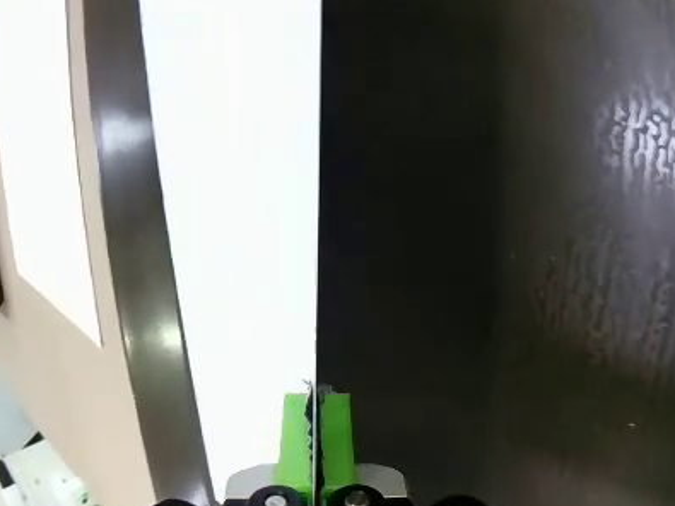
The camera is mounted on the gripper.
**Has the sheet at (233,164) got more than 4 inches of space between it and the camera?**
yes

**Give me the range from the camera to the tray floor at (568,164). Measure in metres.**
0.14 metres or so.

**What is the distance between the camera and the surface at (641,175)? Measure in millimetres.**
Depth: 128 millimetres.

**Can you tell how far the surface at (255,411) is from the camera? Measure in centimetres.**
Approximately 27 centimetres.

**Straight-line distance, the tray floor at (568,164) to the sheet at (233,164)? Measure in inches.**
Somewhere around 5 inches.

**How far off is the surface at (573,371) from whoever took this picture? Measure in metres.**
Around 0.15 metres.

